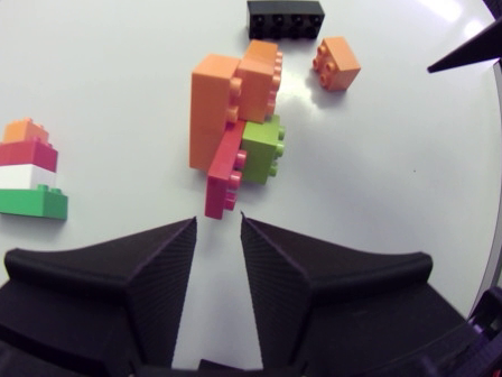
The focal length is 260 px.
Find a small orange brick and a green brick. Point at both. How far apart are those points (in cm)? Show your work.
Small orange brick: pixel (336, 66), depth ≈ 15.6 cm
Green brick: pixel (262, 145), depth ≈ 13.2 cm
Difference in the image plane ≈ 8.2 cm
Depth difference = 15.6 − 13.2 = 2.4 cm
Distance = √(difference in the image plane² + depth difference²) = √(8.2² + 2.4²) = 8.5 cm
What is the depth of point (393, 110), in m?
0.174
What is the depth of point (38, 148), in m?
0.161
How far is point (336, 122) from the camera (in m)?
0.175
